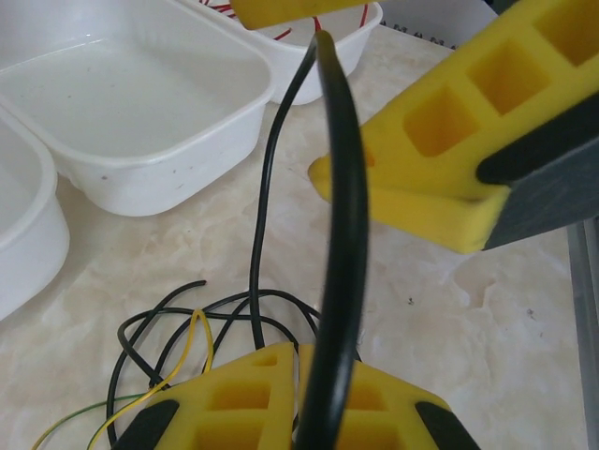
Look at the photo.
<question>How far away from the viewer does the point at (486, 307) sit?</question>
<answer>24.7 cm.</answer>
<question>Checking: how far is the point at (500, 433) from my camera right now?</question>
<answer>20.0 cm.</answer>
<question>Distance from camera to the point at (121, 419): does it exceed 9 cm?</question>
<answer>Yes.</answer>
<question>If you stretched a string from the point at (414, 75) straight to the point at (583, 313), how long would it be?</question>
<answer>29.4 cm.</answer>
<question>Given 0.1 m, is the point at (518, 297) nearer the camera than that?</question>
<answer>No.</answer>
